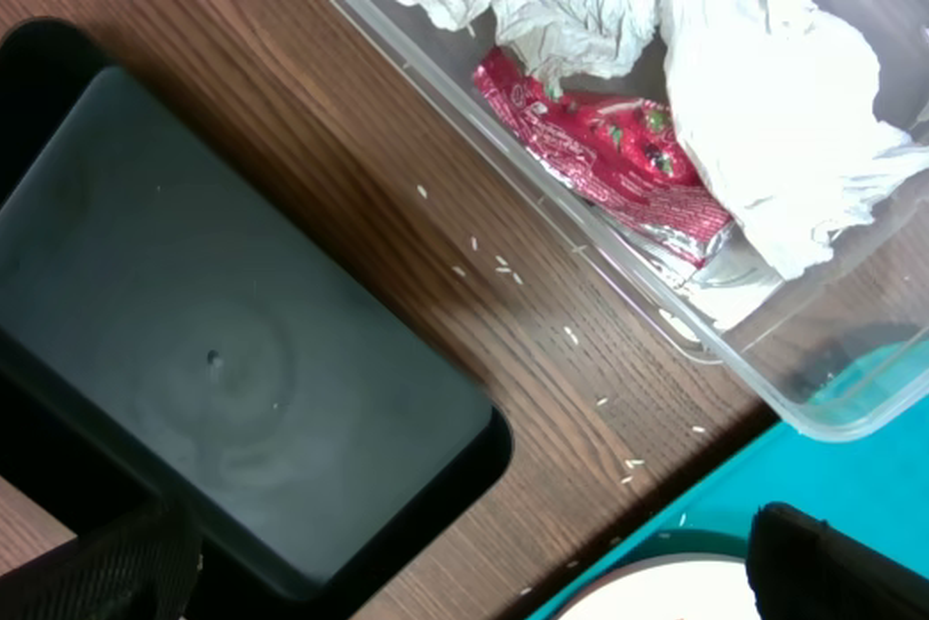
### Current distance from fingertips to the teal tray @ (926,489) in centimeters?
Right now, the teal tray @ (926,489) is 30.7 cm from the gripper tips.

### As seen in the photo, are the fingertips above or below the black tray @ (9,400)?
In the photo, the fingertips are below the black tray @ (9,400).

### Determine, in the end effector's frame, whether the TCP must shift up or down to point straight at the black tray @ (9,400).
To aim directly at the black tray @ (9,400), the end effector must shift, in its own frame, down.

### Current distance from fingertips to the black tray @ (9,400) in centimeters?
Right now, the black tray @ (9,400) is 31.4 cm from the gripper tips.

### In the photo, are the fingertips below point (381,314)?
Yes.

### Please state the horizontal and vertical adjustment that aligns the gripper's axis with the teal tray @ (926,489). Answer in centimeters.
Aligning the claw with the teal tray @ (926,489) in the tool frame takes 23.0 cm right and 13.3 cm down.

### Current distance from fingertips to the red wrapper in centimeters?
Right now, the red wrapper is 18.4 cm from the gripper tips.

